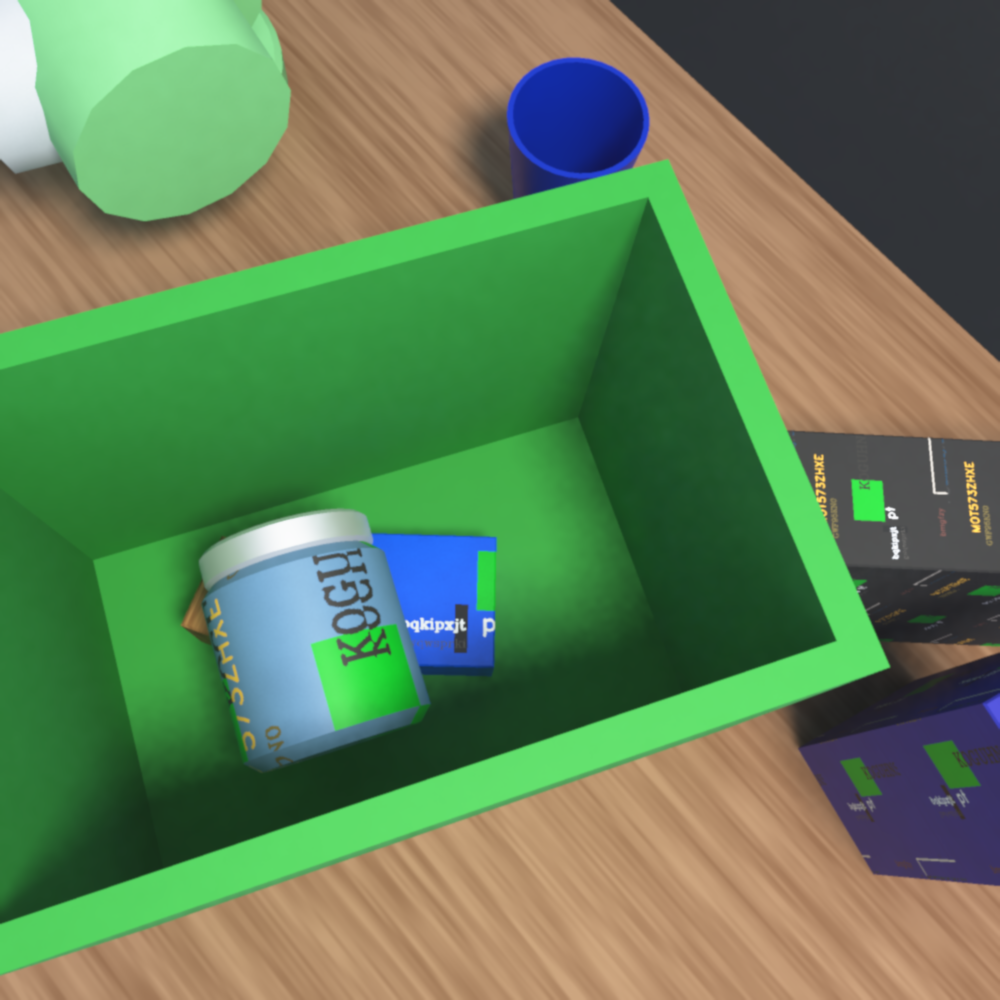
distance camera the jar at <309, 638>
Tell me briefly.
Somewhere near 0.426 m.
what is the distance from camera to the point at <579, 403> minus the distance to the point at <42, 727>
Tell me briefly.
By about 0.170 m.
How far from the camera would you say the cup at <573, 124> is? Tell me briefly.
Approximately 0.591 m.
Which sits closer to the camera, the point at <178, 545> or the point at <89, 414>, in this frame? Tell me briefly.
Going with the point at <89, 414>.
